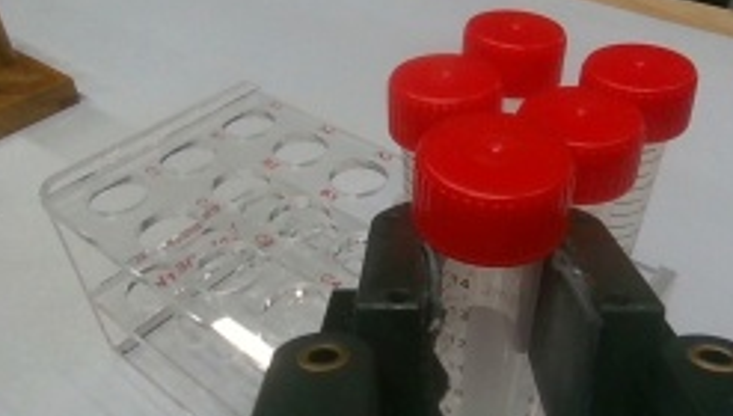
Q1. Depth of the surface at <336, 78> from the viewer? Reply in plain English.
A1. The depth of the surface at <336, 78> is 38.2 cm.

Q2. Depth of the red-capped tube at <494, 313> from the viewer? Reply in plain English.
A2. The depth of the red-capped tube at <494, 313> is 8.3 cm.

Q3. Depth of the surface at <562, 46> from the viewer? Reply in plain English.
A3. The depth of the surface at <562, 46> is 10.9 cm.

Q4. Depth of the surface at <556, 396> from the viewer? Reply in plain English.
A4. The depth of the surface at <556, 396> is 8.1 cm.

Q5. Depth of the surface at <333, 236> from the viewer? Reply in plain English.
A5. The depth of the surface at <333, 236> is 16.9 cm.

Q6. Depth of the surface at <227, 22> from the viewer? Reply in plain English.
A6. The depth of the surface at <227, 22> is 44.8 cm.

